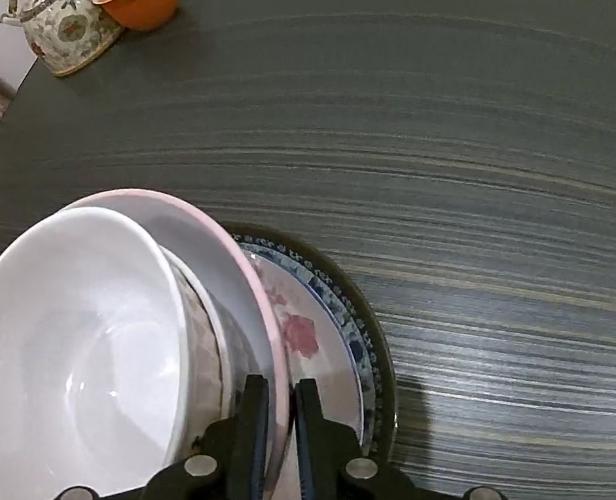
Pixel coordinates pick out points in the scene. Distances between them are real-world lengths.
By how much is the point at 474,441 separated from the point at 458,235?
113mm

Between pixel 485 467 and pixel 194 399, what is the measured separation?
16.1 centimetres

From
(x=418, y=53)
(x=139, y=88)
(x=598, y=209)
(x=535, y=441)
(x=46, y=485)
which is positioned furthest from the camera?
(x=139, y=88)

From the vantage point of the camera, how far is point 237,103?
0.30 metres

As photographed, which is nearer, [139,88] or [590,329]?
[590,329]

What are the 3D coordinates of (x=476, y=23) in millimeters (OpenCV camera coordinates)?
(142, -189, 281)

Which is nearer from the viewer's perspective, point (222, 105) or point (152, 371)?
point (152, 371)

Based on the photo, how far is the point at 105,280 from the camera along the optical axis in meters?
0.15

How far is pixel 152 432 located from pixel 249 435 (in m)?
0.07

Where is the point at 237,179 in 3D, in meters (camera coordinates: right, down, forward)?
(-0.047, -0.049, 0.275)

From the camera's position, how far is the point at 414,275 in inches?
8.73

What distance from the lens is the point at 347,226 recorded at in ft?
0.79

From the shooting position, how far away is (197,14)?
373mm

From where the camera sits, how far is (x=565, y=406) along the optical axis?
17.5 centimetres

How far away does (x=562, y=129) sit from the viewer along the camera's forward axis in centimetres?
23.1

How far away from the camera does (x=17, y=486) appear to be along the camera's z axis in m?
0.12

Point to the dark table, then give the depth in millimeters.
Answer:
(513, 154), 233 millimeters

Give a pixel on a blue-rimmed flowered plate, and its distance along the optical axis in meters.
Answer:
(338, 312), 0.180 meters

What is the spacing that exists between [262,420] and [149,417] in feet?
0.22
